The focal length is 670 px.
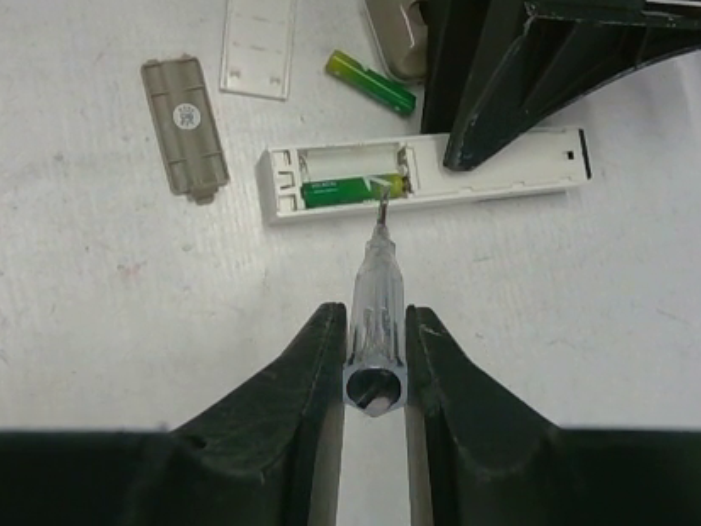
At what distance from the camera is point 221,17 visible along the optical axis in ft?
0.94

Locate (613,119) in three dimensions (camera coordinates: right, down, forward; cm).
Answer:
(13.7, -7.5, 33.8)

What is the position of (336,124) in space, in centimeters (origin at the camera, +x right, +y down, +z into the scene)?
(-0.6, -6.2, 29.7)

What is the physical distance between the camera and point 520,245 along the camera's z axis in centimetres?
31.6

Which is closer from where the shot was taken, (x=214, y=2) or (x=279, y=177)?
(x=279, y=177)

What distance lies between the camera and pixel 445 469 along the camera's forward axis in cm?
6.4

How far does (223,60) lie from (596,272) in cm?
20.3

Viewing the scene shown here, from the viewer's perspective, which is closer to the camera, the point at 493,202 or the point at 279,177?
the point at 279,177

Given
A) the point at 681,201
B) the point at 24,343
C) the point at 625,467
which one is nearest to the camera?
the point at 625,467

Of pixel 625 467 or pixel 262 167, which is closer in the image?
pixel 625 467

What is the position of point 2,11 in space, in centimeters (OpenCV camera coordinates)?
(-13.7, -9.9, 26.4)

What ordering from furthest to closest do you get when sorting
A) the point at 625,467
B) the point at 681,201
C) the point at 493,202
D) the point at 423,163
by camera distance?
1. the point at 681,201
2. the point at 493,202
3. the point at 423,163
4. the point at 625,467

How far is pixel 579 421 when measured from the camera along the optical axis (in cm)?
31.6

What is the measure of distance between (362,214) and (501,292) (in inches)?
3.00

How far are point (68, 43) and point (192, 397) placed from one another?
150 mm

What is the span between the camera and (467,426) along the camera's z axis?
8.1 cm

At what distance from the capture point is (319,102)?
0.30 m

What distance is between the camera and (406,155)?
0.27 metres

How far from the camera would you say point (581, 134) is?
0.30 meters

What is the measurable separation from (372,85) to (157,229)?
11.2cm

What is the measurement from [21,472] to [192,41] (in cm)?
27.5

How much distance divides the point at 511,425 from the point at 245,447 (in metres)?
0.03

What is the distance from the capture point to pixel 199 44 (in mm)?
284
